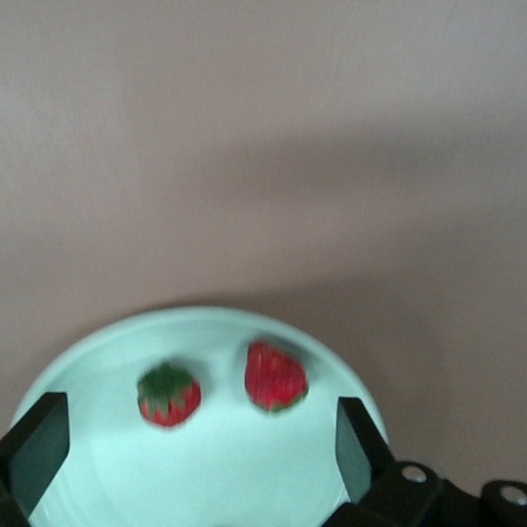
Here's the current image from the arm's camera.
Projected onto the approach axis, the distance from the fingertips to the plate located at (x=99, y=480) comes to 9 cm.
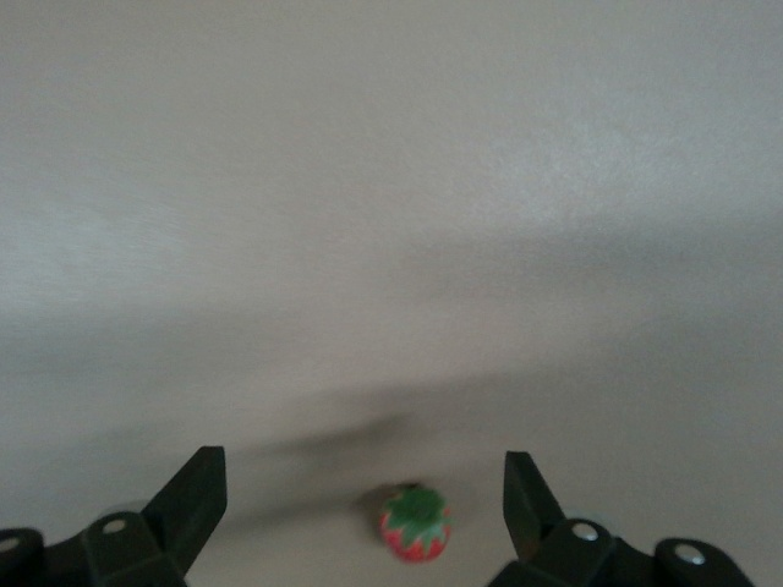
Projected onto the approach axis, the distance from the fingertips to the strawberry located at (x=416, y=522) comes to 4 cm.
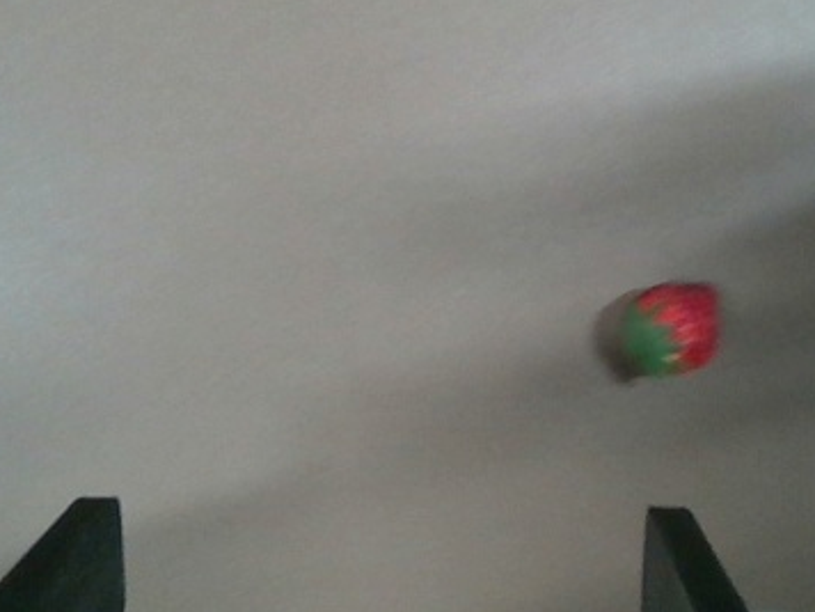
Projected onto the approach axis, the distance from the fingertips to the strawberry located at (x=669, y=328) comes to 13 cm.
